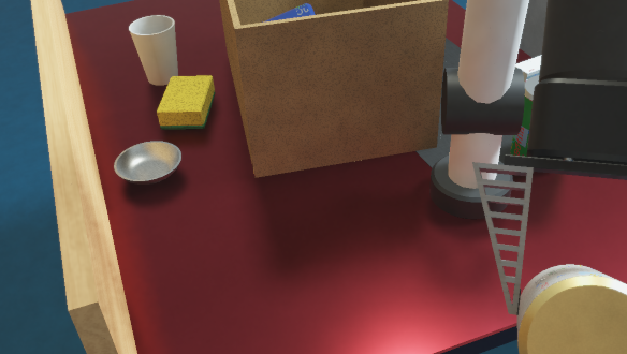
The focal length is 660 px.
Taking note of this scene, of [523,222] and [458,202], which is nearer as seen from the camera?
[523,222]

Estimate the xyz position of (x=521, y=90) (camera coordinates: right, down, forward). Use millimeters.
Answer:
(227, -94, 728)

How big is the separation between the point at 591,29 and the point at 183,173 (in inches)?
26.46

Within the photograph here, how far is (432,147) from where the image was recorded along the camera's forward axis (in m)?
0.939

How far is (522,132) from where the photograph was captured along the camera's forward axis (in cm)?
86.5

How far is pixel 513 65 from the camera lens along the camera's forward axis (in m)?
0.706

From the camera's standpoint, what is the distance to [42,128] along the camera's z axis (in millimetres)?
2628

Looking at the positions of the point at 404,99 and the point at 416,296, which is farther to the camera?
the point at 404,99

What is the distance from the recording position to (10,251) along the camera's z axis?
6.810 ft

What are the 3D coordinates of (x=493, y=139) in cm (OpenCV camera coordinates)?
(20.8, -4.3, 77.1)

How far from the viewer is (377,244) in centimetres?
79.5

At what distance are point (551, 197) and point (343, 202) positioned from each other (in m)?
0.264

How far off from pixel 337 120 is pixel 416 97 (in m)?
0.108

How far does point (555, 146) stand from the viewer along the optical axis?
34.7cm

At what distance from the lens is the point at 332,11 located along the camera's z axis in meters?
1.188

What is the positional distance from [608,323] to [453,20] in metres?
1.025

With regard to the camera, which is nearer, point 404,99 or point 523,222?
point 523,222
